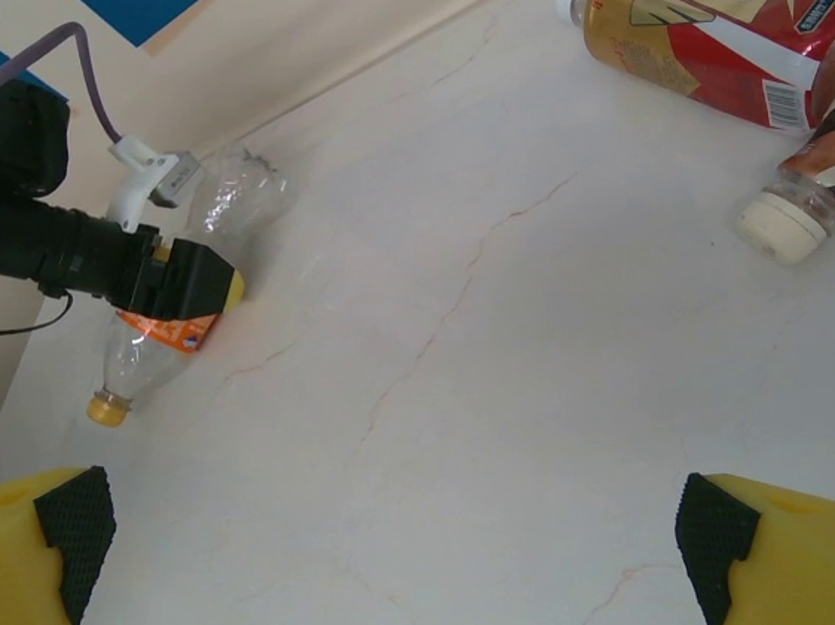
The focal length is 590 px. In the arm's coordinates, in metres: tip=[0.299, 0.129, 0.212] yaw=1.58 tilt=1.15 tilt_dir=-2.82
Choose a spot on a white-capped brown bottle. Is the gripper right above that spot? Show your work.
White-capped brown bottle: at (813, 198)
Spot straight below the gripper: (671, 606)
Gap right in the picture ≈ 0.098 m
Gap up in the picture ≈ 0.143 m
Picture right, in the arm's axes = (cos(yaw), sin(yaw)) = (cos(1.58), sin(1.58)) = (-0.009, 1.000)
Picture up, in the arm's axes = (-sin(yaw), cos(yaw)) = (-1.000, -0.009)
Move = gap right × picture right + gap up × picture up = 0.098 × (-0.009, 1.000) + 0.143 × (-1.000, -0.009) = (-0.144, 0.097) m
New position = tip + move = (0.299, 0.129) + (-0.144, 0.097) = (0.155, 0.226) m
Length of the move = √((-0.144)² + 0.097²) = 0.174 m
Lined up (within 0.02 m)? 0.174 ≥ 0.02, so no
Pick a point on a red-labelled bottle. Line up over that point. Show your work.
Red-labelled bottle: at (716, 25)
Spot straight below the gripper: (671, 606)
Gap right in the picture ≈ 0.091 m
Gap up in the picture ≈ 0.234 m
Picture right, in the arm's axes = (cos(yaw), sin(yaw)) = (cos(1.58), sin(1.58)) = (-0.009, 1.000)
Picture up, in the arm's axes = (-sin(yaw), cos(yaw)) = (-1.000, -0.009)
Move = gap right × picture right + gap up × picture up = 0.091 × (-0.009, 1.000) + 0.234 × (-1.000, -0.009) = (-0.235, 0.089) m
New position = tip + move = (0.299, 0.129) + (-0.235, 0.089) = (0.064, 0.218) m
Length of the move = √((-0.235)² + 0.089²) = 0.251 m
Already lined up (within 0.02 m)? 0.251 ≥ 0.02, so no
